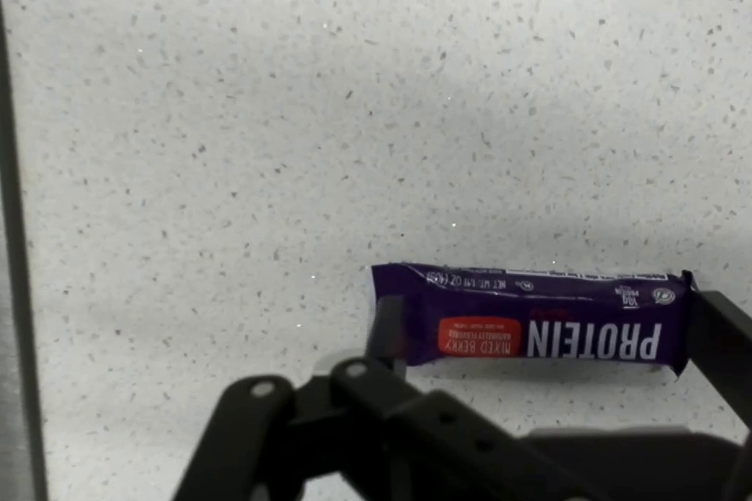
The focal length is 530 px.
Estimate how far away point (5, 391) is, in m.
0.245
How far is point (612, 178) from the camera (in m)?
0.222
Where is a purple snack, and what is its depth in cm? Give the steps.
Pixel: (483, 313)
Edge pixels: (529, 357), (532, 271)
Size in the image = sqrt((532 - 529)**2 + (357 - 271)**2) = 86 px
Physical size ~ 3.7 cm
Depth = focal length * physical size / size in the image = 530 * 3.7 / 86 = 22.8 cm
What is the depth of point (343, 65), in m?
0.206
